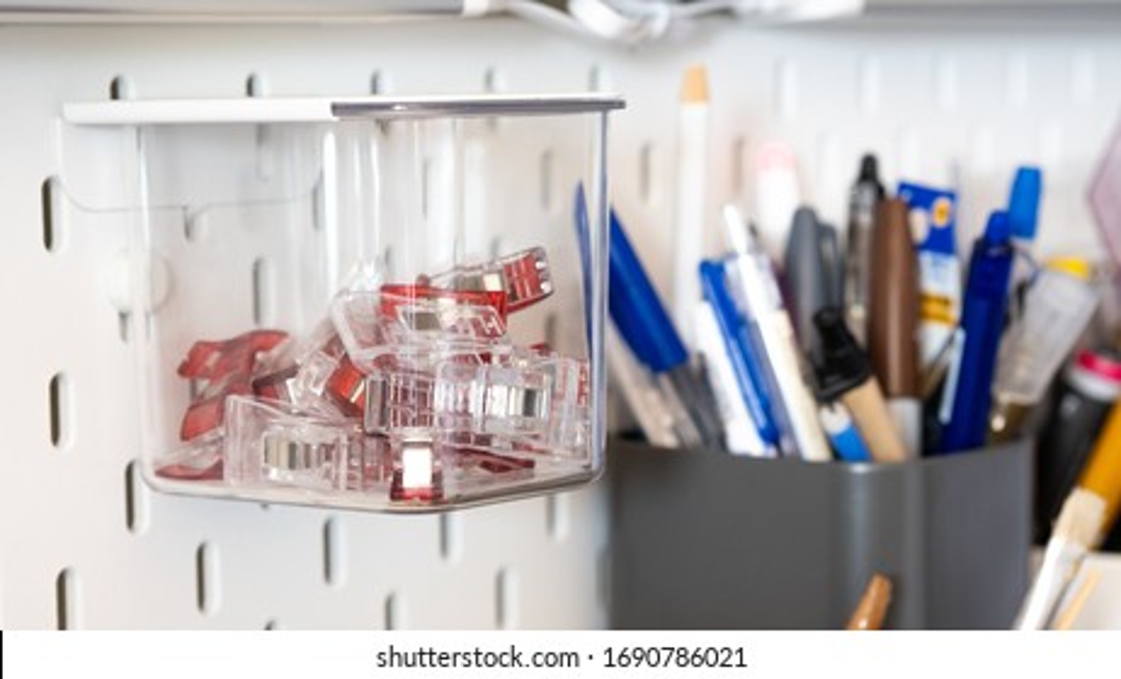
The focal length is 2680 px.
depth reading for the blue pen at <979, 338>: 0.748 metres
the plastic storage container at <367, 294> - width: 0.114 metres
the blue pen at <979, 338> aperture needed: 0.011 metres
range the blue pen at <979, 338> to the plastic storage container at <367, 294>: 0.196 metres
